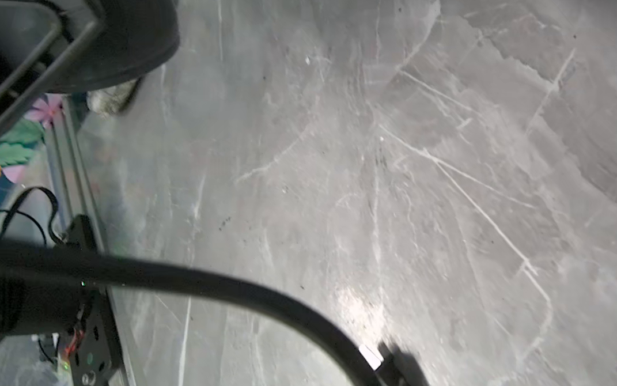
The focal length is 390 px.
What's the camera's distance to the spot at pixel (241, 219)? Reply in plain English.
The image puts the spot at pixel (241, 219) at a depth of 0.346 m.
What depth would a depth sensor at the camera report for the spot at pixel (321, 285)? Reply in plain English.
From the look of it, the spot at pixel (321, 285) is 0.278 m from the camera.
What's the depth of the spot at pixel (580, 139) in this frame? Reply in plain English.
The camera is separated from the spot at pixel (580, 139) by 0.185 m.
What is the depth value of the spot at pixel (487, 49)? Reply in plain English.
The distance from the camera to the spot at pixel (487, 49) is 0.229 m.
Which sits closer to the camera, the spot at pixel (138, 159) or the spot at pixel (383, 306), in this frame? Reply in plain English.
The nearer to the camera, of the spot at pixel (138, 159) and the spot at pixel (383, 306), is the spot at pixel (383, 306).
